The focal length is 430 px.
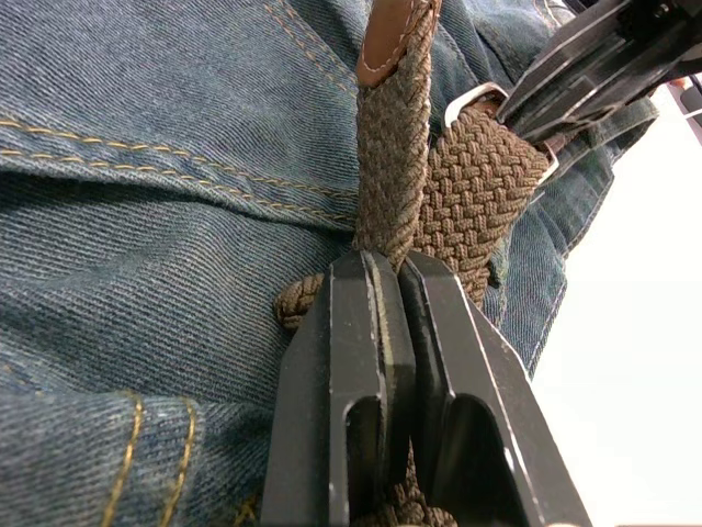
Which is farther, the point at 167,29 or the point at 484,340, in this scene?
the point at 167,29

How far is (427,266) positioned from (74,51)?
87 mm

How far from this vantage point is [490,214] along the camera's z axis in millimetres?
111

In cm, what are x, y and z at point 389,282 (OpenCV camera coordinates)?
(0.7, 0.3, 7.4)

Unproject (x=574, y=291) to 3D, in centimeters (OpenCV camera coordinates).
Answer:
(9.9, 1.3, 19.0)

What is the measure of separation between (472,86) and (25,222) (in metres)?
0.160

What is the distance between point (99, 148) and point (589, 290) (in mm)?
200

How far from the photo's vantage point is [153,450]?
66 millimetres

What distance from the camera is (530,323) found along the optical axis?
16.3 centimetres

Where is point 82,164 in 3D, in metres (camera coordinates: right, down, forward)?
(-0.050, -0.018, 0.080)

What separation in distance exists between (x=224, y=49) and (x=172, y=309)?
3.08 inches

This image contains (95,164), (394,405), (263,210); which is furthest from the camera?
(263,210)

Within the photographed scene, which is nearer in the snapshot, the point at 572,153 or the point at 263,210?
the point at 263,210

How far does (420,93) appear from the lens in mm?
82

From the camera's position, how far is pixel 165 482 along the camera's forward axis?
65mm

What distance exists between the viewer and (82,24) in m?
0.094

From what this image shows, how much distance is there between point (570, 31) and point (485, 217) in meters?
0.097

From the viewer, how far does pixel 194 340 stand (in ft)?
0.269

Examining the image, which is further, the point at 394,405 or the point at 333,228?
the point at 333,228

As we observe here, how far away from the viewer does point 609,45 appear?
0.152 m

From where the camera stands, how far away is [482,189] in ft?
0.369

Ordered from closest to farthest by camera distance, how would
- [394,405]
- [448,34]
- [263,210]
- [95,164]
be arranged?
[394,405] → [95,164] → [263,210] → [448,34]

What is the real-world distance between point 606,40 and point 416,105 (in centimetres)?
11.7
